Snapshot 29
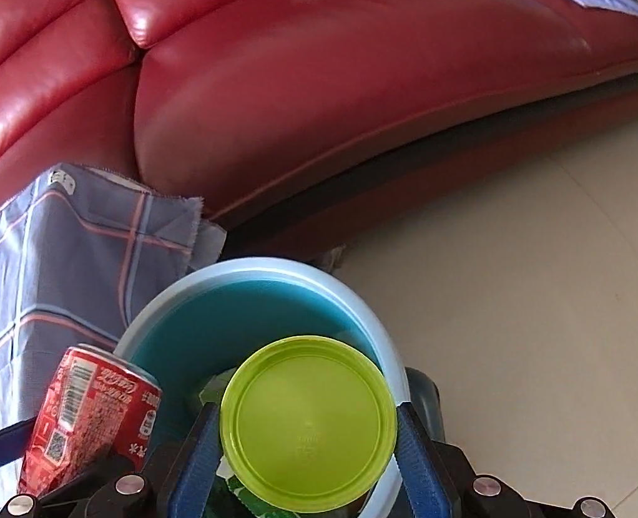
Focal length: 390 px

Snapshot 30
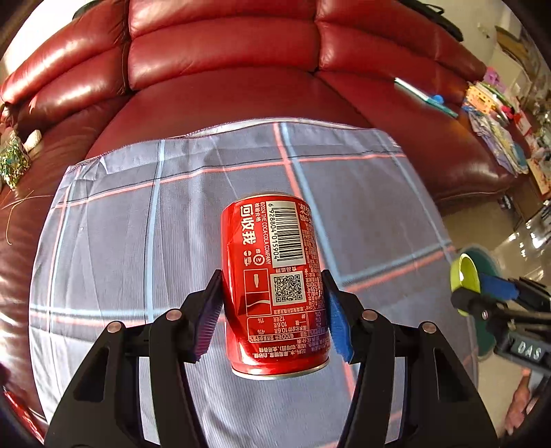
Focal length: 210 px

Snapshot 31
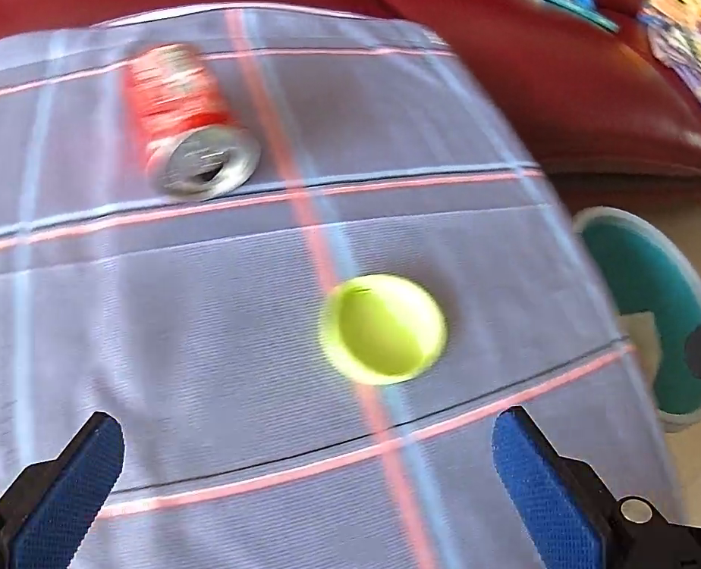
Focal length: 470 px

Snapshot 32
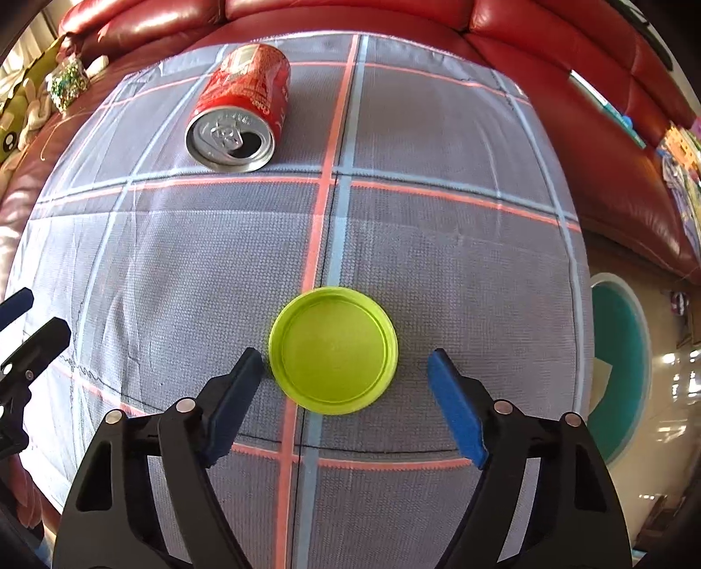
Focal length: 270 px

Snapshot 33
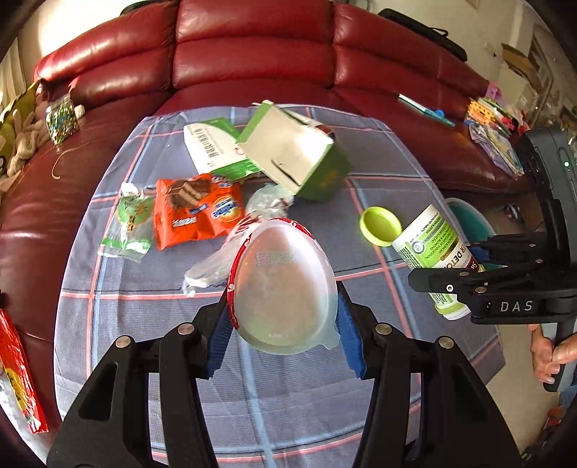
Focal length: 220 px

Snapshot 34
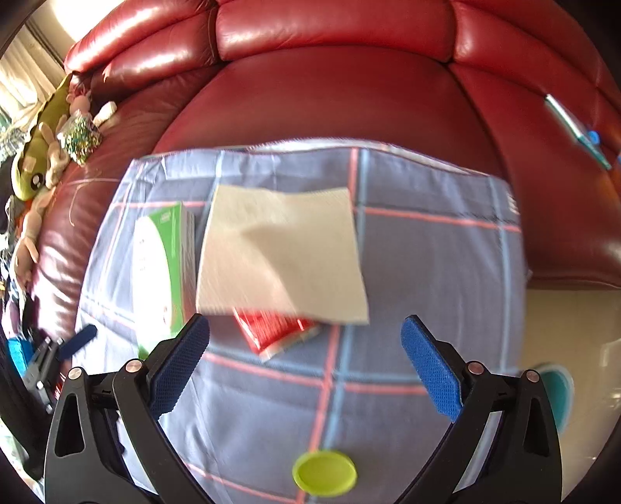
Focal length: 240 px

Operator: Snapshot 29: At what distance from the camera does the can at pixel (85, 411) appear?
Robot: 13.6 cm
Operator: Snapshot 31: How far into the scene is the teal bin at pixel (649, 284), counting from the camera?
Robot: 46.7 cm
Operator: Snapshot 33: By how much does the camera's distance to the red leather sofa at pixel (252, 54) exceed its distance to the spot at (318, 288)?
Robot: 58.0 cm
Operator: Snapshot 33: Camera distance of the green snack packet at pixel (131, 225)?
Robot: 19.8 cm
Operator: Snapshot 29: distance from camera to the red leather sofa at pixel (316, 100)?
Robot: 43.9 cm
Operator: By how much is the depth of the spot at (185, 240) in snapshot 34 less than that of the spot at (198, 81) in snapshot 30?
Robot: 27.2 cm
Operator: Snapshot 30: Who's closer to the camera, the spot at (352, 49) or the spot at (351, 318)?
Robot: The spot at (351, 318)
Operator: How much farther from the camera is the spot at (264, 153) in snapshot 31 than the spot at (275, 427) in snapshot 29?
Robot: 17.5 cm
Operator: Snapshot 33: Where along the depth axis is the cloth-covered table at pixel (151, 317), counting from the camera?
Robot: 17.2 cm
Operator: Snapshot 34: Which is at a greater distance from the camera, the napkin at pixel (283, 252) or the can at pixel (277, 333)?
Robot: The napkin
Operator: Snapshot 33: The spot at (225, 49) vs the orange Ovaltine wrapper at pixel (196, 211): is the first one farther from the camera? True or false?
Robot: True
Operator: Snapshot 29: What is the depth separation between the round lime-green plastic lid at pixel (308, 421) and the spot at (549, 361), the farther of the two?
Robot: 46.0 cm
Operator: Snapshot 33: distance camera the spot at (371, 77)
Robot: 81.9 cm
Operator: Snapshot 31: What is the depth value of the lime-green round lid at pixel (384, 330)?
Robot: 23.3 cm
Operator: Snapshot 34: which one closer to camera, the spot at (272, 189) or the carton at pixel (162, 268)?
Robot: The carton at pixel (162, 268)
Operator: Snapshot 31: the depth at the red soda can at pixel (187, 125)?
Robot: 21.5 cm
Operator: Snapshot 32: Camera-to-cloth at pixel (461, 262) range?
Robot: 13.6 cm
